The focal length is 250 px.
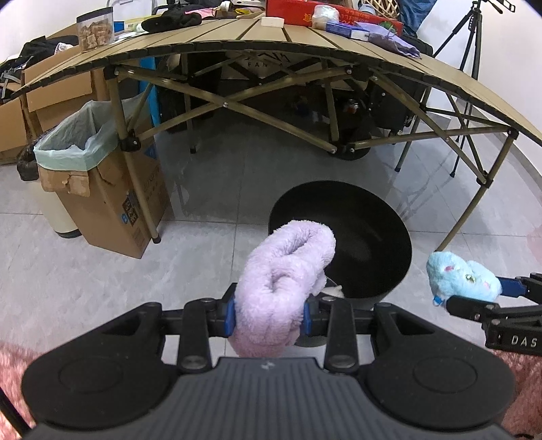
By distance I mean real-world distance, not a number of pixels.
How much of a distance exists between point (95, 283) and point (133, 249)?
0.152m

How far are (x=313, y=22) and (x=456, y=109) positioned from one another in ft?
1.542

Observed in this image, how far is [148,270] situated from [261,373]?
24.40 inches

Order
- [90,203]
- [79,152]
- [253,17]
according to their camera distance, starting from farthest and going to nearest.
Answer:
[253,17] > [90,203] > [79,152]

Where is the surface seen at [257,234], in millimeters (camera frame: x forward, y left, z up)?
(689, 33, -23)

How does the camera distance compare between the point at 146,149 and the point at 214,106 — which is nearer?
the point at 214,106

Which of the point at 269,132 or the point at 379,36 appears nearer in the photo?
the point at 379,36

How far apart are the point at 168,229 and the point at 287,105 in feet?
3.079

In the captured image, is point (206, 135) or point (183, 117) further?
point (206, 135)

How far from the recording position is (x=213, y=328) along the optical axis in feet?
0.316

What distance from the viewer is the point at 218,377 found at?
5.3 cm

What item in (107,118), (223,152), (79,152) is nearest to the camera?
(79,152)

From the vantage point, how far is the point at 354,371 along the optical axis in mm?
56

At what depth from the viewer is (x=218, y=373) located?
0.180 feet

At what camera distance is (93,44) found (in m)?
0.326

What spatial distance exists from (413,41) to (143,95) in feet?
3.343

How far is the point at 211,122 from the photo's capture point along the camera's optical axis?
3.547 ft

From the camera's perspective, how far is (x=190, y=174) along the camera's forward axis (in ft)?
2.746

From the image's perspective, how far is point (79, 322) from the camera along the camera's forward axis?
0.465 meters

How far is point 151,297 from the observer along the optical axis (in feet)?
1.775

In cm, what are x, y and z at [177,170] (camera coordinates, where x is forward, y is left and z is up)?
(84.6, 32.6, 19.7)

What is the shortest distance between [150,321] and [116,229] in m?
0.543

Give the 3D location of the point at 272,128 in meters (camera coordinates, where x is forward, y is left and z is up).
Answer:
(1.067, -0.016, 0.434)
